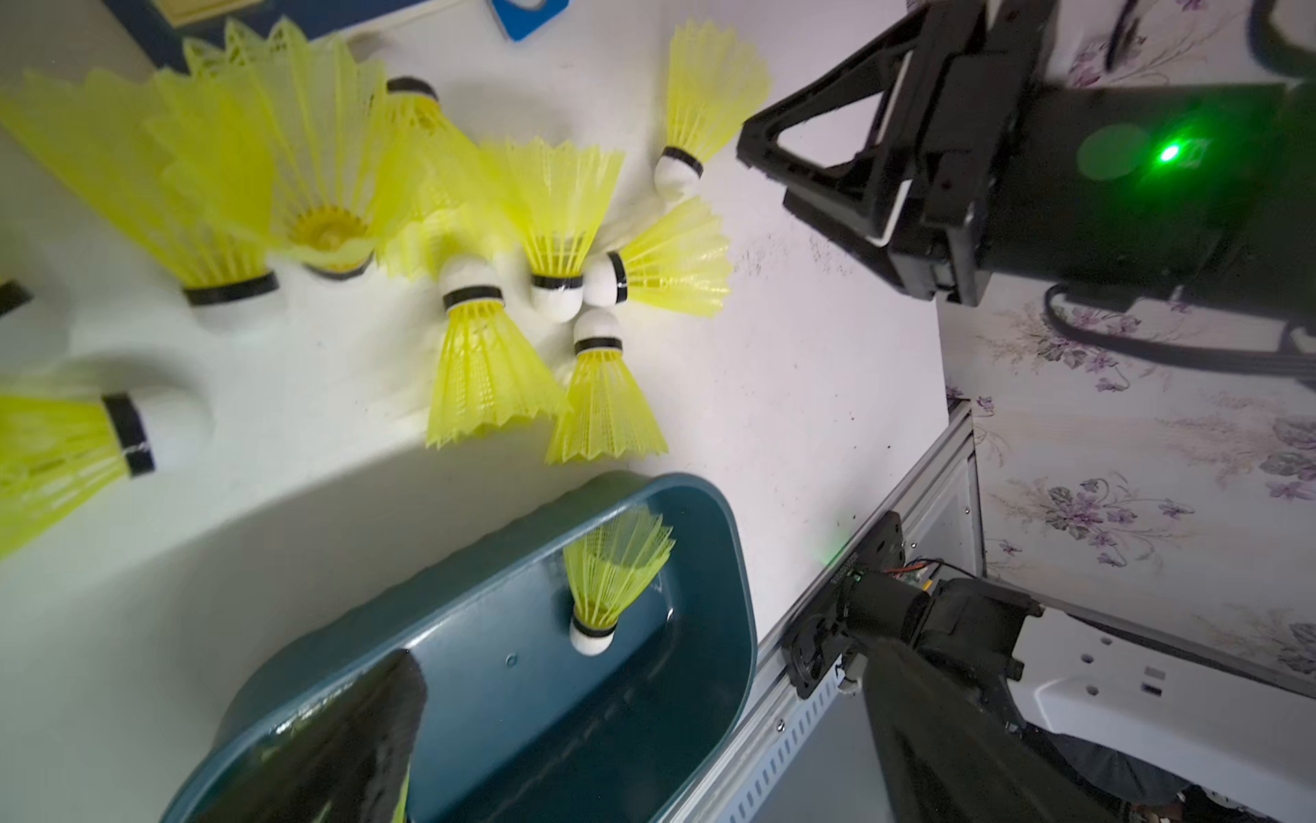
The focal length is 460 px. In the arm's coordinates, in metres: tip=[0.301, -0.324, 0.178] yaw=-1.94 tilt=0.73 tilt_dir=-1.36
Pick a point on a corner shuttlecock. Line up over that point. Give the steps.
Corner shuttlecock: pixel (495, 384)
Where the gripper would land: (451, 491)
Offset right in the picture ≈ 0.008 m
Offset up in the picture ≈ 0.050 m
Picture right, in the arm's axes = (cos(yaw), sin(yaw)) = (cos(-1.94), sin(-1.94)) = (-0.361, -0.933)
Picture up, in the arm's axes = (-sin(yaw), cos(yaw)) = (0.933, -0.361)
Move = offset right × picture right + offset up × picture up = 0.008 × (-0.361, -0.933) + 0.050 × (0.933, -0.361) = (0.044, -0.026) m
New position = tip + move = (0.301, -0.324) + (0.044, -0.026) = (0.345, -0.350) m
Distance to move = √(0.044² + (-0.026)²) = 0.051 m
Lined up already (within 0.02 m)? 0.051 ≥ 0.02, so no
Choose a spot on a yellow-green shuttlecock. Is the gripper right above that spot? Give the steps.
Yellow-green shuttlecock: pixel (605, 426)
Where the gripper would land: (451, 491)
Offset right in the picture ≈ 0.062 m
Offset up in the picture ≈ 0.029 m
Picture right, in the arm's axes = (cos(yaw), sin(yaw)) = (cos(-1.94), sin(-1.94)) = (-0.361, -0.933)
Picture up, in the arm's axes = (-sin(yaw), cos(yaw)) = (0.933, -0.361)
Move = offset right × picture right + offset up × picture up = 0.062 × (-0.361, -0.933) + 0.029 × (0.933, -0.361) = (0.005, -0.068) m
New position = tip + move = (0.301, -0.324) + (0.005, -0.068) = (0.306, -0.392) m
Distance to move = √(0.005² + (-0.068)²) = 0.068 m
Lined up (within 0.02 m)? 0.068 ≥ 0.02, so no
